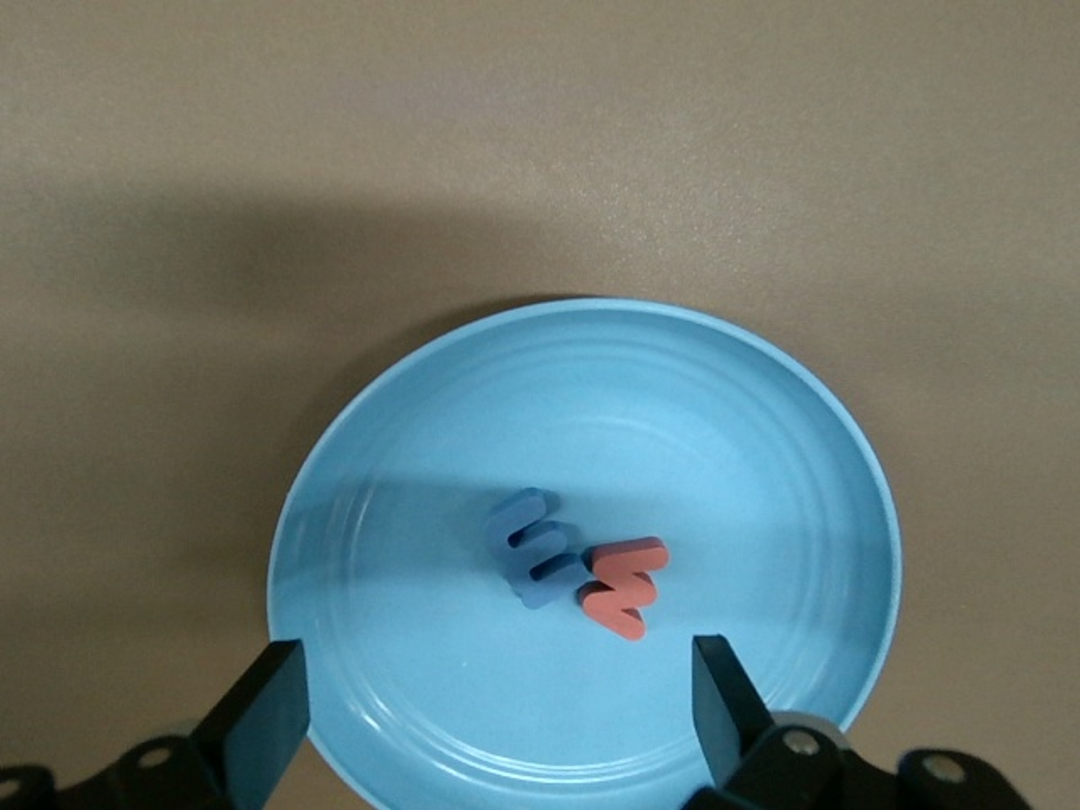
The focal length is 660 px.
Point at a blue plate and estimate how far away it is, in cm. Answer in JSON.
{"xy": [761, 439], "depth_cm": 20.8}
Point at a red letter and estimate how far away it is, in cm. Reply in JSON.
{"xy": [621, 586], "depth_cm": 21.4}
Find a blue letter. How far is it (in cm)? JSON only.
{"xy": [535, 550], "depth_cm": 21.0}
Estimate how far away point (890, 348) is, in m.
0.211
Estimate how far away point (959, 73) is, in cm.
19.2
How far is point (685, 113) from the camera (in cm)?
19.0
